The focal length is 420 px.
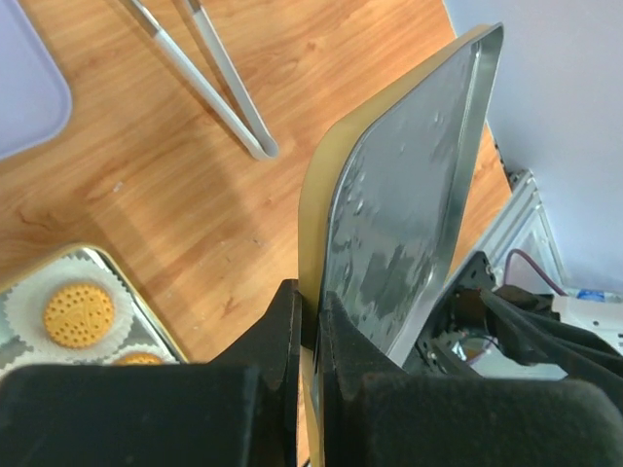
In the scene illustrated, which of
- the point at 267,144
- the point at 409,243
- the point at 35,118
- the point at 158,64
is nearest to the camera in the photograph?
the point at 409,243

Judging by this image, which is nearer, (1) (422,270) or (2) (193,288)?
(1) (422,270)

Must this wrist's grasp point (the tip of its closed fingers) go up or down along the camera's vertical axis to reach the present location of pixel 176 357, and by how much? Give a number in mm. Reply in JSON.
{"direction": "down", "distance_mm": 85}

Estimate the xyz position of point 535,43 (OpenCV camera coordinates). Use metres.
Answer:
(0.331, -0.280, 0.615)

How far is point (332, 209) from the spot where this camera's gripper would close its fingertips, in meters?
0.043

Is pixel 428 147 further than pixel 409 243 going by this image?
No

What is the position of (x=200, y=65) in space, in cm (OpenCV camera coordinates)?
(-10.3, -15.5, 38.7)

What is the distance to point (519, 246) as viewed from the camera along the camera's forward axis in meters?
0.737

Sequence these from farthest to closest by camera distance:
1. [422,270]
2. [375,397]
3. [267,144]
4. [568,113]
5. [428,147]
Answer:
[568,113]
[267,144]
[422,270]
[428,147]
[375,397]

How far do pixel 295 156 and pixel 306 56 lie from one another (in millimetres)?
111

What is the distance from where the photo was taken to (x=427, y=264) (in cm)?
28.0

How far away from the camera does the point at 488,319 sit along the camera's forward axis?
1.828ft

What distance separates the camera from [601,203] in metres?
0.707

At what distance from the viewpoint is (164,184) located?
369mm

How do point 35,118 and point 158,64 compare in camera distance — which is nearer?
point 35,118

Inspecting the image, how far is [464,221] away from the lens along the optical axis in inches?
25.13

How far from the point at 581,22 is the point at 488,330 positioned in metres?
0.435

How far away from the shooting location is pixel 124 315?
33.5cm

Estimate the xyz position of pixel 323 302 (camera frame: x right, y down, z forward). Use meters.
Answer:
(0.003, 0.019, 0.119)

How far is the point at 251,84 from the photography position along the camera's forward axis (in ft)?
1.374

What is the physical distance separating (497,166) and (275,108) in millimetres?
433

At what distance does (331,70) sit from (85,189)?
293 millimetres

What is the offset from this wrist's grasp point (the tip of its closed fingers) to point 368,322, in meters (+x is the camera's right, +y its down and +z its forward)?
(0.028, 0.023, 0.054)

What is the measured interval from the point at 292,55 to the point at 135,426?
1.523ft

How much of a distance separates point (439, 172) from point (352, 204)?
109mm

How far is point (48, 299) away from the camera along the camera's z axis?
0.987ft

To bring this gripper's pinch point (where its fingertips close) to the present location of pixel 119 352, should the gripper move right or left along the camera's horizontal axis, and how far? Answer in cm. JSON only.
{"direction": "left", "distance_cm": 15.3}
